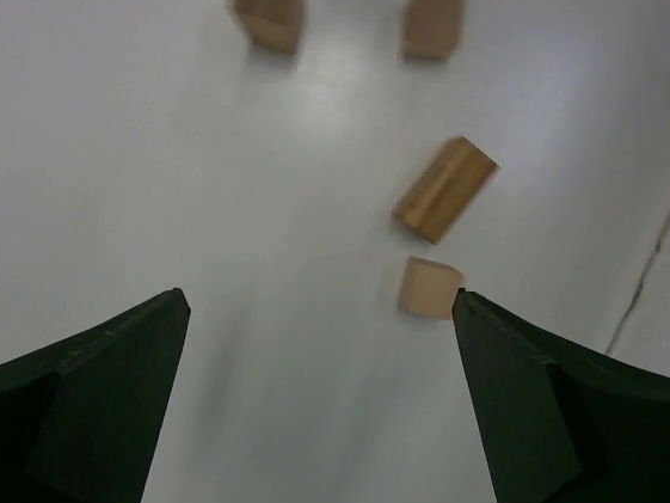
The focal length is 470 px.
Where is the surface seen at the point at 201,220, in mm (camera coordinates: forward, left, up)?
(299, 85, 20)

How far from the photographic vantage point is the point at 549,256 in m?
0.306

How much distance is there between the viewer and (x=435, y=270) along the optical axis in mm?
277

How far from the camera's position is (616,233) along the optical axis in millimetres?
304

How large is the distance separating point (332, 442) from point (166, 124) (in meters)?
0.236

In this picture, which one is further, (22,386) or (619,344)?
(619,344)

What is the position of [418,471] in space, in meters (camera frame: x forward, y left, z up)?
(0.327, -0.058, -0.153)

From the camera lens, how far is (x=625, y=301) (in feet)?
1.016

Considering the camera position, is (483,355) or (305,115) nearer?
(483,355)

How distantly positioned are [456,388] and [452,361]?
20mm

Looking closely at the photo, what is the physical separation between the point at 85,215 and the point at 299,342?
15.9cm

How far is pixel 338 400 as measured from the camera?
0.319 m

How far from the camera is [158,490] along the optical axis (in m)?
0.326

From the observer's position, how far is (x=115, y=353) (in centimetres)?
10.2

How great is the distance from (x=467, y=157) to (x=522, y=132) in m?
0.055

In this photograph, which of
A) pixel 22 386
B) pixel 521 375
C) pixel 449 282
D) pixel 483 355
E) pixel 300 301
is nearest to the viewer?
pixel 22 386

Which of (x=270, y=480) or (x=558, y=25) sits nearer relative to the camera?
(x=558, y=25)

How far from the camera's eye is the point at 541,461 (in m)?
0.087

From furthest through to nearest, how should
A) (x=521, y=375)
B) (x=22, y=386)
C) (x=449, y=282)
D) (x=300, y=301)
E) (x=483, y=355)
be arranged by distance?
(x=300, y=301), (x=449, y=282), (x=483, y=355), (x=521, y=375), (x=22, y=386)

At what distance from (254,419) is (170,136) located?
0.194 metres

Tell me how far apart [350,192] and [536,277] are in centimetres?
13.6

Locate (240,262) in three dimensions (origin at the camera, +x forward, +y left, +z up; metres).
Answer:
(0.304, 0.061, -0.007)

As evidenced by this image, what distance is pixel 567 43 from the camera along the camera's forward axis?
28.6 cm
